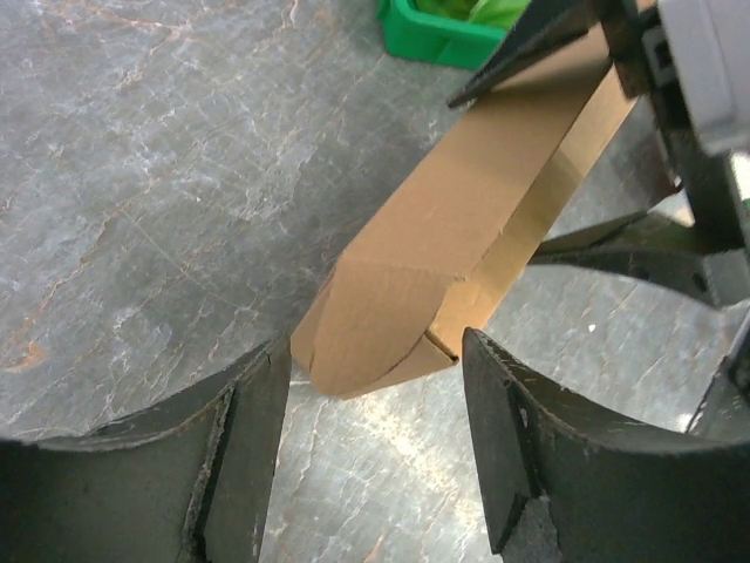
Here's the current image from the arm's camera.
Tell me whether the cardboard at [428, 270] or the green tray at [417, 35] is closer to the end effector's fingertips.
the cardboard
